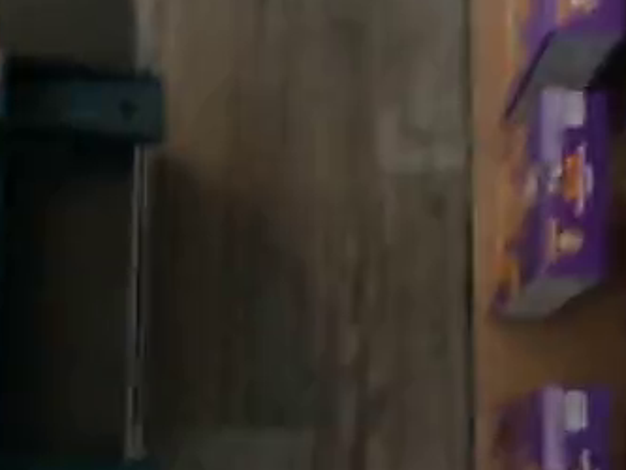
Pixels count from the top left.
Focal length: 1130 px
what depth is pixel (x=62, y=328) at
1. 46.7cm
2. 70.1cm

2

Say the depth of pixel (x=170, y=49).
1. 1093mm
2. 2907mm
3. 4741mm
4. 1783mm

1

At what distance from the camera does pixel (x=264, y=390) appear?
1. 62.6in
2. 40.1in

2

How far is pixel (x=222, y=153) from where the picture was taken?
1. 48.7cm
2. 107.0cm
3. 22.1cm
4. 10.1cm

2

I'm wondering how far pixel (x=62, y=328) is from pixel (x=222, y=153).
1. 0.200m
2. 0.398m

2

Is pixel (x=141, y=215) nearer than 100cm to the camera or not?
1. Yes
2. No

1

